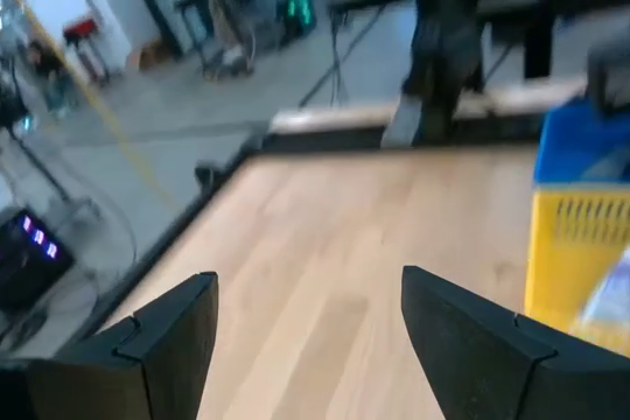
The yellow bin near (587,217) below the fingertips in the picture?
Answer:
No.
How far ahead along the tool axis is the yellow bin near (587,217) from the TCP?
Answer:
225 mm along the approach axis.
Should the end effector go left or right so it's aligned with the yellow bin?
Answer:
I'm going with right.
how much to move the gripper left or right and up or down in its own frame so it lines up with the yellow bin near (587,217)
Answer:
Move 277 mm to the right and 64 mm down.
